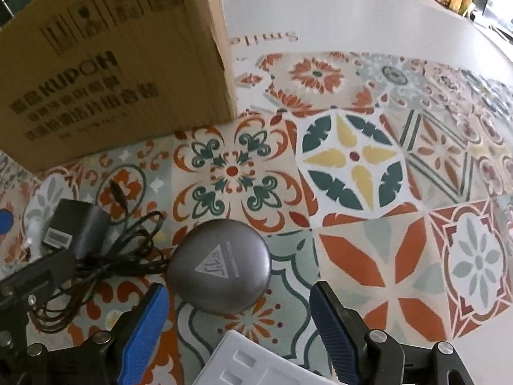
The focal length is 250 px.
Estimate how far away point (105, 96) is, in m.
0.142
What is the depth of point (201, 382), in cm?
11.8
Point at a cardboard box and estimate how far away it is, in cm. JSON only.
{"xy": [119, 56], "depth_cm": 11.4}
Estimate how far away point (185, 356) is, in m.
0.139
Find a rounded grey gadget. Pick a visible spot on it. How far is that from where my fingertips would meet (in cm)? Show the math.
Where the fingertips would meet: at (240, 290), depth ≈ 12.9 cm
Rounded grey gadget: at (219, 268), depth ≈ 12.8 cm
Ahead = object depth - fingertip depth = 12.8 - 12.9 = -0.1 cm
Right of the fingertips ≈ -1.1 cm
Down from the fingertips ≈ -1.2 cm
Total distance = sqrt(ahead^2 + right^2 + down^2) = sqrt((-0.1)^2 + (-1.1)^2 + (-1.2)^2) = 1.6 cm
